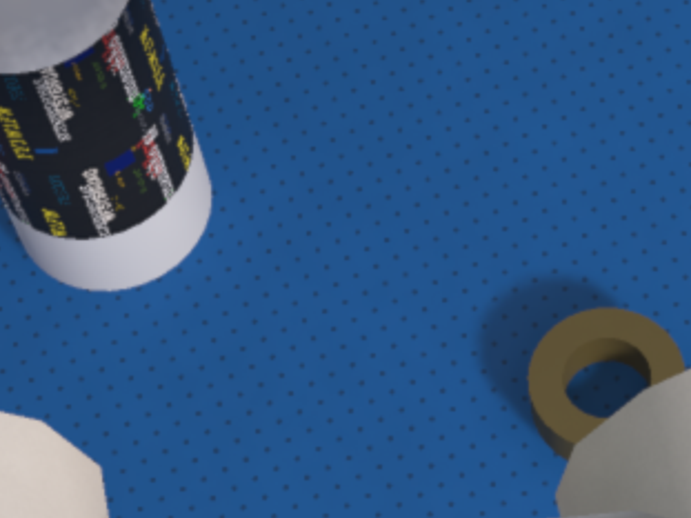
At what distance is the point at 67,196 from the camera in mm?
834

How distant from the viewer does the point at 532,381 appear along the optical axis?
83.6cm

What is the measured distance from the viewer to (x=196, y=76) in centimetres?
93.8

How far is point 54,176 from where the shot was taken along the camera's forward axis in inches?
32.36

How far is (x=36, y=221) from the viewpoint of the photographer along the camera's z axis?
85.7 cm

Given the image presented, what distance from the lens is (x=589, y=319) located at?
845 millimetres

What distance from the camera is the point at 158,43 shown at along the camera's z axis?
81.5 centimetres

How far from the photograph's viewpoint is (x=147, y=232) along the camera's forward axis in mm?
868

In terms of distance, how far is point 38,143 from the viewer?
0.80m
